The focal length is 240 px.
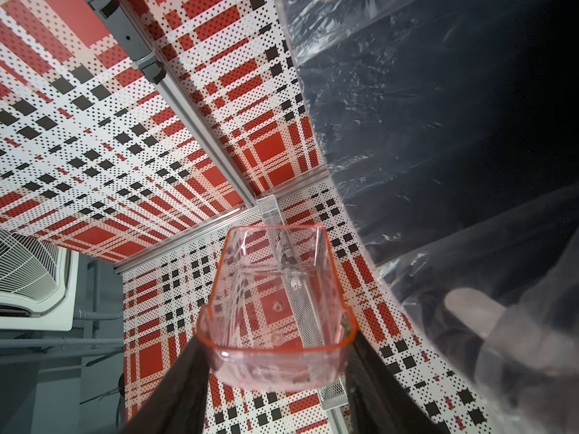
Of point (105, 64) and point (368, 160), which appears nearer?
point (368, 160)

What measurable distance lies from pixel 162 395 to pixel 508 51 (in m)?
0.269

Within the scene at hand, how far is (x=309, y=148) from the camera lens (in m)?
0.677

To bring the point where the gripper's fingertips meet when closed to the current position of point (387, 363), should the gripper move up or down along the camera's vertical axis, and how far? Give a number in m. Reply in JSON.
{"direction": "down", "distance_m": 0.247}

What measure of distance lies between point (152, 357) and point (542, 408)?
804 millimetres

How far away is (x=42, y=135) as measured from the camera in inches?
14.78

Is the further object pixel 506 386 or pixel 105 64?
pixel 105 64

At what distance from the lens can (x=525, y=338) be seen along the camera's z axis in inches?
3.94

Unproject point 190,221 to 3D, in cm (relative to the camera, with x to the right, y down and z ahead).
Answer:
(-30.9, 1.3, 73.4)

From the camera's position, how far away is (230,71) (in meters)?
0.428

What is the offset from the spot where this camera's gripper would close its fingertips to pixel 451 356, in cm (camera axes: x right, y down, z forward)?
(8.7, 1.6, 3.4)

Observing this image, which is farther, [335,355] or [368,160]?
[368,160]

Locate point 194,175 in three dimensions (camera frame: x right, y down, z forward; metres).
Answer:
(-0.234, -0.096, 0.582)

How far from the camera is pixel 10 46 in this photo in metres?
0.282

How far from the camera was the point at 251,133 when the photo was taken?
21.82 inches

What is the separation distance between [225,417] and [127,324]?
0.390m

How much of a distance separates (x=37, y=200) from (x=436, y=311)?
69.1cm

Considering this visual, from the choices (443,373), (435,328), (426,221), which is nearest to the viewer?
(435,328)

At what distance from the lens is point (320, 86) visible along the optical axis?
0.201 m

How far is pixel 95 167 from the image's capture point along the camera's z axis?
460 millimetres

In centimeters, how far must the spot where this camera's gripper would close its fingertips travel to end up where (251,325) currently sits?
1.3

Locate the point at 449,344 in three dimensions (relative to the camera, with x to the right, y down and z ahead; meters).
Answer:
(0.084, 0.063, 0.136)

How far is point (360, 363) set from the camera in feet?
0.260

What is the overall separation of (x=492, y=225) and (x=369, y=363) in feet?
0.504

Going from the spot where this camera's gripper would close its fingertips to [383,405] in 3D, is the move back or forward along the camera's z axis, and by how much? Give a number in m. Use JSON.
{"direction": "back", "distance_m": 0.031}

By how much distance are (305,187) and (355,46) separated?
0.574m

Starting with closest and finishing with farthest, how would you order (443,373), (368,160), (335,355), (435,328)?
(335,355), (435,328), (368,160), (443,373)
